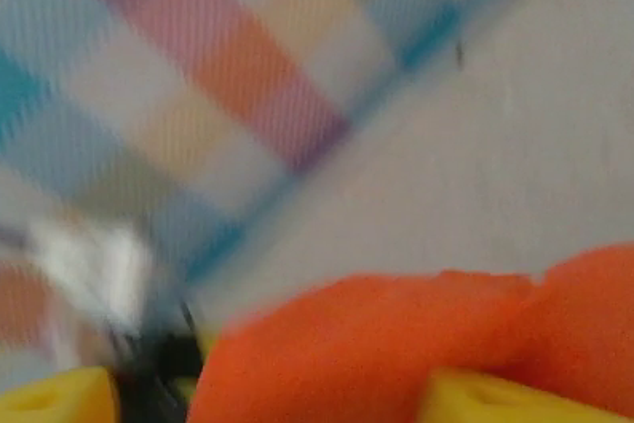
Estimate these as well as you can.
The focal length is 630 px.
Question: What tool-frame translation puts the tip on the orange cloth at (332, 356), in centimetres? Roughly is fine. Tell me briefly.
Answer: Estimate: 1 cm right, 1 cm up and 0 cm forward.

